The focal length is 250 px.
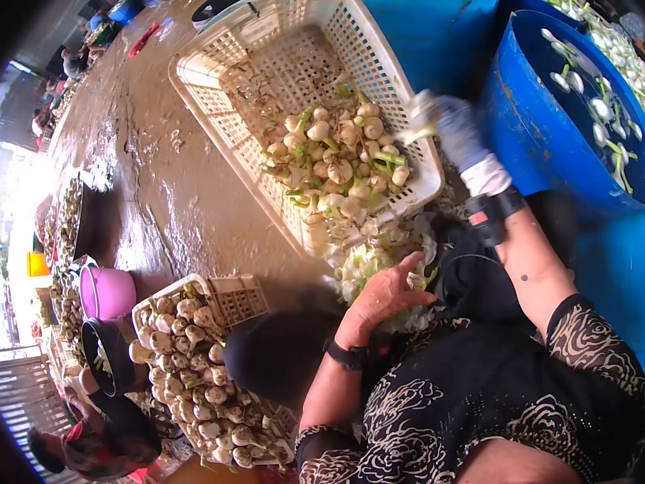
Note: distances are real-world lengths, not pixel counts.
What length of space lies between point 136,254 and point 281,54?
0.95 m

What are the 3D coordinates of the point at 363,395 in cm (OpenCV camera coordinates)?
(5.8, 23.3, 31.8)

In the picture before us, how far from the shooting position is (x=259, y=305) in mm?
703

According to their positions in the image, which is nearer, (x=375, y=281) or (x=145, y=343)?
(x=375, y=281)

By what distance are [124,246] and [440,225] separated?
4.158 ft

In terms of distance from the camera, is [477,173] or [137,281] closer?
[477,173]

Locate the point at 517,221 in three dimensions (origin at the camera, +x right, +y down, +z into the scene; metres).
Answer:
(0.252, -0.028, 0.247)

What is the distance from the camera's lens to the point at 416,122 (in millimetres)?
308

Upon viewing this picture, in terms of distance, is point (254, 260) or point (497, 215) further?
point (254, 260)

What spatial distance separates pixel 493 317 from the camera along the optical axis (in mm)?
299

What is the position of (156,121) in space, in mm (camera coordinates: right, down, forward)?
(-855, -611, 936)

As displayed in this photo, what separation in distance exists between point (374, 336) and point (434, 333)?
11.7 cm

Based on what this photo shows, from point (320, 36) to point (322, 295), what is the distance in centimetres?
72.6

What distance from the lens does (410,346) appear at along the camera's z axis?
14.42 inches

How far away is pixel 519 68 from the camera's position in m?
0.26

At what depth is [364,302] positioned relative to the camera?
0.33 metres

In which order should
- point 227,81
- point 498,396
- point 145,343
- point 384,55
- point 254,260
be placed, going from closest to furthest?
point 498,396 < point 384,55 < point 145,343 < point 227,81 < point 254,260

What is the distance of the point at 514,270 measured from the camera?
0.879 feet

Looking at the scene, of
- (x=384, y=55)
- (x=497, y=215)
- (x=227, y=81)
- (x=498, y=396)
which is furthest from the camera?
(x=227, y=81)

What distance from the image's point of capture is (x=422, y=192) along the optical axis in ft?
1.63

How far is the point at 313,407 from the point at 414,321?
0.43 m

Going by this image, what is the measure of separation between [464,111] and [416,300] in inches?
10.62

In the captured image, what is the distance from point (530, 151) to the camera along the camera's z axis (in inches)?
14.01
